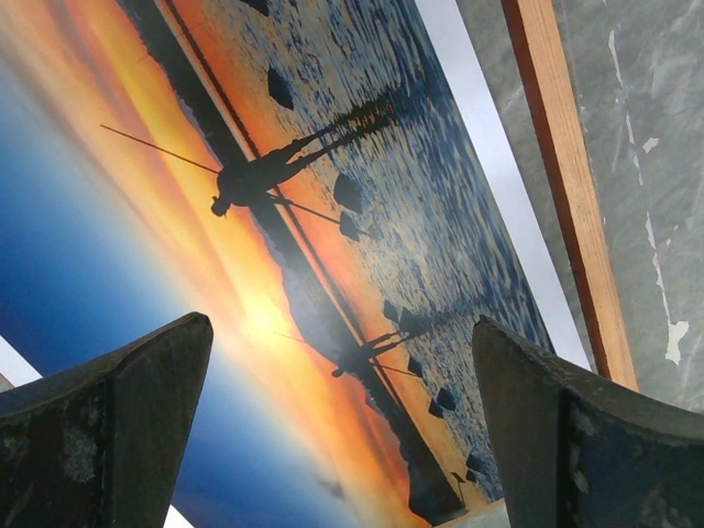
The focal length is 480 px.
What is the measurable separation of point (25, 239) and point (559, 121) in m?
0.272

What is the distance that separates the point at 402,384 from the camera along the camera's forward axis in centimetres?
28.9

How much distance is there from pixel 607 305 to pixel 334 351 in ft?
0.534

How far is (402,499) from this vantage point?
32.7 centimetres

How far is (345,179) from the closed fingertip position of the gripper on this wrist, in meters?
0.107

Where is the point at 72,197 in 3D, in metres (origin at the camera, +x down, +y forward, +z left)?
(-0.032, 0.231, 0.136)

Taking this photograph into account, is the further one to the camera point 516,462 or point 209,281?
point 209,281

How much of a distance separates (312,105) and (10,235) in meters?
0.163

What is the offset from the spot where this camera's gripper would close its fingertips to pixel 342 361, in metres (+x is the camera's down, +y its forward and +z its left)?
(0.039, 0.130, 0.001)

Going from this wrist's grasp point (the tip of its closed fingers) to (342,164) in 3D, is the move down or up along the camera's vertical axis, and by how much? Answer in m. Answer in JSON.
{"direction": "up", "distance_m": 0.067}

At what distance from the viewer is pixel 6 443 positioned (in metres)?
0.064

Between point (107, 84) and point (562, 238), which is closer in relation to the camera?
point (107, 84)

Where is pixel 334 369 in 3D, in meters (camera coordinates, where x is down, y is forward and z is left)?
(0.062, 0.281, 0.010)

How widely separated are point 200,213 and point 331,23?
0.109m

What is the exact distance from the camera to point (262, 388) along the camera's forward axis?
0.283 metres

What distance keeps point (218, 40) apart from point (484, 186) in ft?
0.472

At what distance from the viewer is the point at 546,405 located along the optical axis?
0.296ft

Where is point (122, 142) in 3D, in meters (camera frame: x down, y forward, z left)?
(-0.057, 0.223, 0.107)

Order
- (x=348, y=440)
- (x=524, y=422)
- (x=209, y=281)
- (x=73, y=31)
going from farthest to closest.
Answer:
(x=348, y=440), (x=209, y=281), (x=73, y=31), (x=524, y=422)

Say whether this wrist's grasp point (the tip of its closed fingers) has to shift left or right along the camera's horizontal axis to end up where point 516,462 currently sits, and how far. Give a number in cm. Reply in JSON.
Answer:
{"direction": "right", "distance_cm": 4.1}

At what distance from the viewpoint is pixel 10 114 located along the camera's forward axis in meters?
0.215

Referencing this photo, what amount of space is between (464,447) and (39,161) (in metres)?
0.293

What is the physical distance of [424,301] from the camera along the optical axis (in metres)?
0.268

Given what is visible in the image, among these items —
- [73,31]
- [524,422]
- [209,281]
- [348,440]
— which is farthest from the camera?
[348,440]

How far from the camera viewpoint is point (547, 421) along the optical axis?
89 mm

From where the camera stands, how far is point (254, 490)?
313 mm

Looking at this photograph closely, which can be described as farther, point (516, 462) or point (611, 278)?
point (611, 278)
